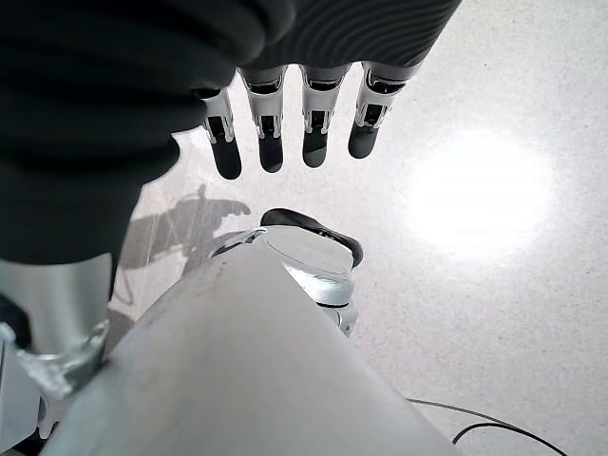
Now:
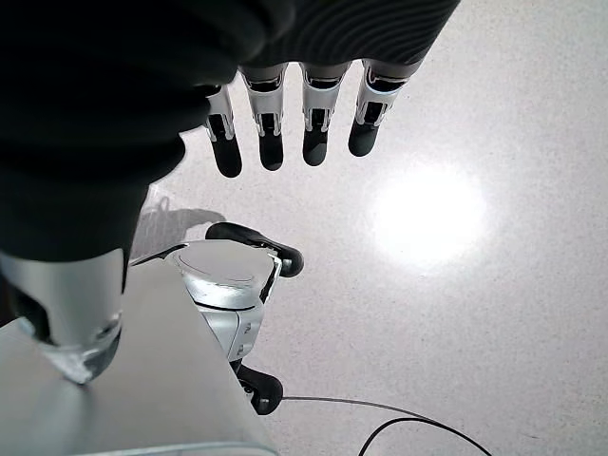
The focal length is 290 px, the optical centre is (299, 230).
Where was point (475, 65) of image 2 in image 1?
[565, 22]
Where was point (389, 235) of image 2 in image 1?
[461, 222]
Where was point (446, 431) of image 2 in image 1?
[525, 437]
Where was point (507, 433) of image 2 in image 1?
[595, 441]
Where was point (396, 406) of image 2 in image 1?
[468, 407]
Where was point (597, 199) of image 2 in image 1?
out of view
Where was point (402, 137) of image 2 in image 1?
[477, 111]
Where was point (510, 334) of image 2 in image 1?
[605, 334]
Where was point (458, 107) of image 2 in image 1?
[545, 73]
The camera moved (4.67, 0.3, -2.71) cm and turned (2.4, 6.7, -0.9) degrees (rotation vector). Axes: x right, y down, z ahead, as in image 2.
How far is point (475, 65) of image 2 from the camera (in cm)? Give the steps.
In image 1: (565, 22)
Lens distortion: too large to triangulate
Estimated depth ≈ 55.3 cm
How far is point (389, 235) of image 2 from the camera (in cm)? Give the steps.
In image 1: (461, 222)
Lens distortion: small
With the camera's turn undone = (461, 222) rotated by (-2.4, -6.7, 0.9) degrees = (419, 236)
Disparity in x = 419 − 389 = 30 px
Pixels from centre = 419 − 299 = 120 px
Depth = (focal length × move right − pixels from centre × move ahead) / disparity = (290 × 4.67 − 120 × (-2.71)) / 30 = (1354.3 − (-325.2)) / 30 = 1679.5 / 30 = 56.0 cm
